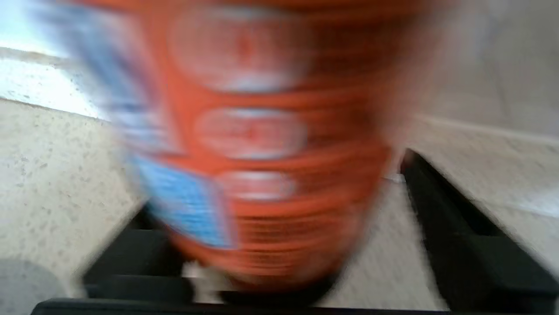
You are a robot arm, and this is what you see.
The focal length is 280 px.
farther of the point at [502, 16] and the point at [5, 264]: The point at [5, 264].
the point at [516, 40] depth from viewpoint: 12.9 centimeters.
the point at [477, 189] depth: 17.5 centimeters.
